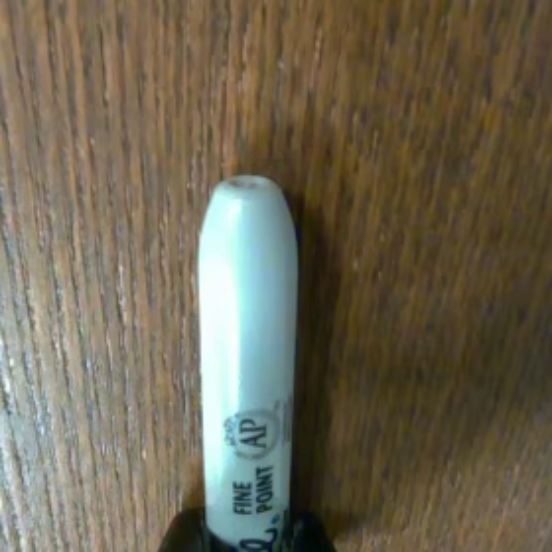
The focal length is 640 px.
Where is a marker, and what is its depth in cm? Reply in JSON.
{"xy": [245, 235], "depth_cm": 6.8}
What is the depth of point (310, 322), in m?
0.084
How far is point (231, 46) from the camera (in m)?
0.068
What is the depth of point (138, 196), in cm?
7.5
